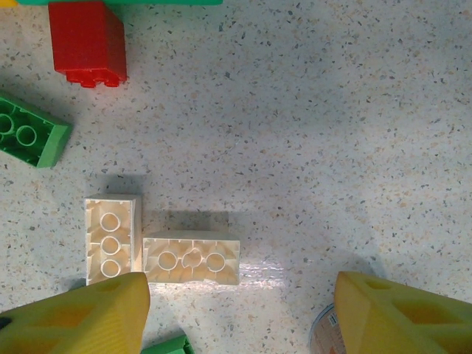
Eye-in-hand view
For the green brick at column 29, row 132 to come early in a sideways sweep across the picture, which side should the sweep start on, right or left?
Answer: left
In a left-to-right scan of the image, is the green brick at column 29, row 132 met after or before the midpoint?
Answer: before
